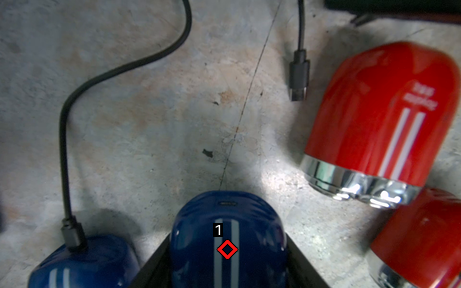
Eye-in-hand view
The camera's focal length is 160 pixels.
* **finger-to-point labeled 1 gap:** 1.3 inches
